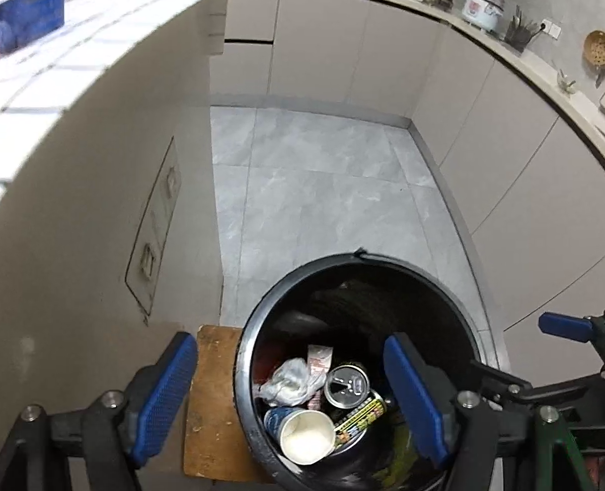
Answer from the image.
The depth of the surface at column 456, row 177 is 51.3in.
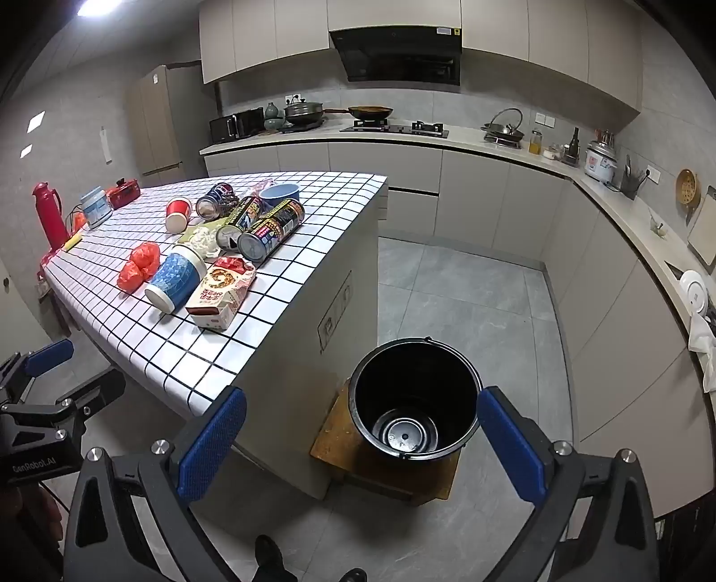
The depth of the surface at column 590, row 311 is 39.0in.
